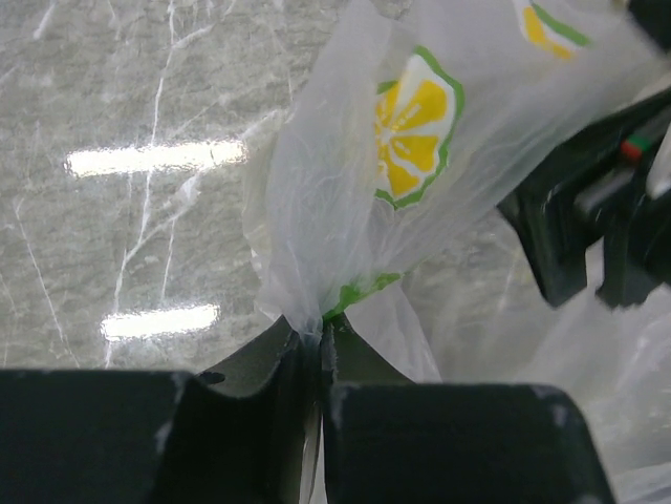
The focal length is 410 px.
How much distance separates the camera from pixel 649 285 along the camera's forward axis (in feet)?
0.55

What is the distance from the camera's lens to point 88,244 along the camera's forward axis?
0.28 m

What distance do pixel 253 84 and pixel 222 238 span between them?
109mm

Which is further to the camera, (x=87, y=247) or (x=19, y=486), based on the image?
(x=87, y=247)

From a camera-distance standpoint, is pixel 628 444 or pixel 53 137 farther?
pixel 628 444

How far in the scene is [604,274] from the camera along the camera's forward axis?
0.566 feet

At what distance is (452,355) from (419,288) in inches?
2.53

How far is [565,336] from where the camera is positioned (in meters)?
0.34

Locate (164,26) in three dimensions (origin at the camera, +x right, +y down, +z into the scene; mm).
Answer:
(-112, -150, 267)

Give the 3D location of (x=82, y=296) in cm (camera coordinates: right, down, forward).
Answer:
(-17.5, 2.9, 28.3)

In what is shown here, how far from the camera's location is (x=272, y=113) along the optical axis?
0.936ft

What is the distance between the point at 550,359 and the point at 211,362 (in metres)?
0.28

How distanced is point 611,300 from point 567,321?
0.595 ft

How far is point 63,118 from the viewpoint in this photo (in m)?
0.27

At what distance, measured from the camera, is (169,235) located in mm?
286

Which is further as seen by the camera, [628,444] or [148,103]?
[628,444]

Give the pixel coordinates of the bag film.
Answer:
(305, 305)

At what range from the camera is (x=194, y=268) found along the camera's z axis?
0.29 m
